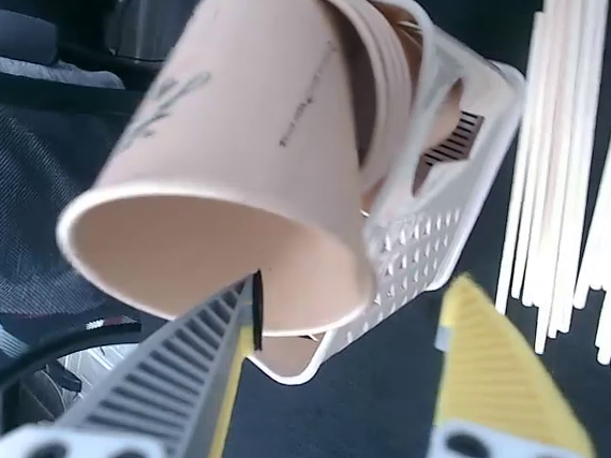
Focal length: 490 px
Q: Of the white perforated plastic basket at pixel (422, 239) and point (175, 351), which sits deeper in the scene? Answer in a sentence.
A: Between the white perforated plastic basket at pixel (422, 239) and point (175, 351), the more distant from the lens is the white perforated plastic basket at pixel (422, 239).
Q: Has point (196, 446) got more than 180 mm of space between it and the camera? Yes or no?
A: no
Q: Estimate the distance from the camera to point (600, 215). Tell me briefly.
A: The distance from the camera to point (600, 215) is 271 mm.
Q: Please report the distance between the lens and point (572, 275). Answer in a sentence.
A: From where the picture was taken, point (572, 275) is about 280 mm away.
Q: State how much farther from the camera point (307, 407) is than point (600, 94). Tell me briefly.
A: The range offset of point (307, 407) beyond point (600, 94) is 148 mm.
